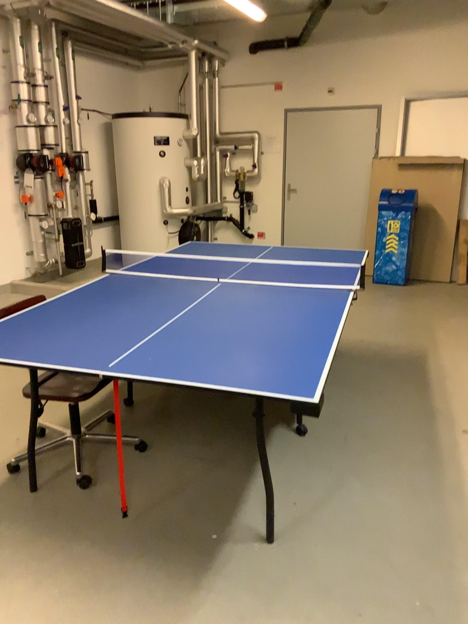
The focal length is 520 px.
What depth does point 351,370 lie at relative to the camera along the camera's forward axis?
3619 millimetres

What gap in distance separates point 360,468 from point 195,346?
3.66 ft

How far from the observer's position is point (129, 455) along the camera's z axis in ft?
8.53

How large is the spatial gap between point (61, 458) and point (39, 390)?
0.42 m

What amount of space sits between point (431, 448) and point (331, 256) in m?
1.36

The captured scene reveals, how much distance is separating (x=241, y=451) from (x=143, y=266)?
1.27 meters

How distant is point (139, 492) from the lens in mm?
2342

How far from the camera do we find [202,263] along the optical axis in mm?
3105

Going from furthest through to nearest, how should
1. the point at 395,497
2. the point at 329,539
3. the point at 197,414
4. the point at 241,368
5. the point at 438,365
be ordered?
the point at 438,365
the point at 197,414
the point at 395,497
the point at 329,539
the point at 241,368

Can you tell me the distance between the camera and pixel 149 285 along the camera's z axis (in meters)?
2.91

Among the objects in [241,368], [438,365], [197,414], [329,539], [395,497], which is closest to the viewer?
[241,368]

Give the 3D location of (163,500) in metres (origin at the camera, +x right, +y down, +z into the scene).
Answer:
(-0.31, 0.86, 2.29)

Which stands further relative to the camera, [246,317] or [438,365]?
[438,365]

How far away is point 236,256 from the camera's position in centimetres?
309

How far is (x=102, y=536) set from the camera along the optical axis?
2.08 meters

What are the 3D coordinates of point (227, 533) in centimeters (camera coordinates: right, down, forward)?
(-3, 92, 209)

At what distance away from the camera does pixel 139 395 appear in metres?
3.29

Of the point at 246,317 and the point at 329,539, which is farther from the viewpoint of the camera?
the point at 246,317

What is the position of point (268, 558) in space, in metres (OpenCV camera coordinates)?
(0.13, 0.95, 1.95)

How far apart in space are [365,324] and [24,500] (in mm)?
3180

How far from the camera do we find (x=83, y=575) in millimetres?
1875

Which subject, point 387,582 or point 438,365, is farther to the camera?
point 438,365

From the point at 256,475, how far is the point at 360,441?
2.10ft
